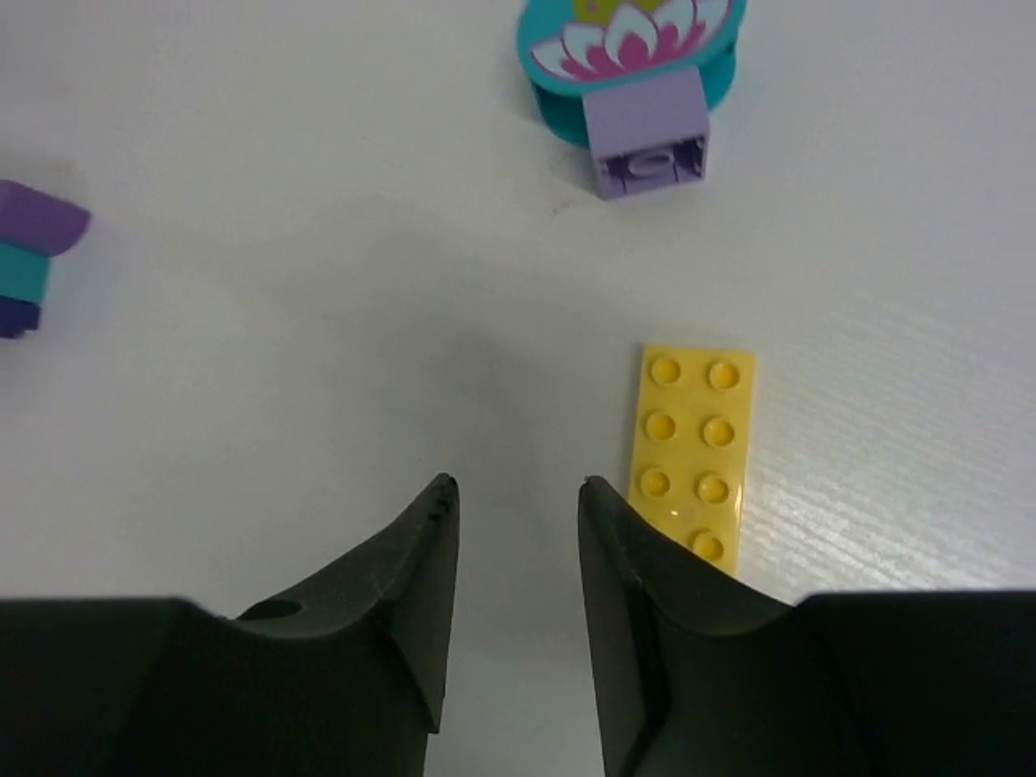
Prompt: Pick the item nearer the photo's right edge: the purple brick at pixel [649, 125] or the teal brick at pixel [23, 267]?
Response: the purple brick

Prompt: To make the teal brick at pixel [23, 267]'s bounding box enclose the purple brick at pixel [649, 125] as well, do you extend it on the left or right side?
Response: right

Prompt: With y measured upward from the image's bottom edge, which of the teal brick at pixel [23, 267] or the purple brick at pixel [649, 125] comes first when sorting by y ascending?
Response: the teal brick

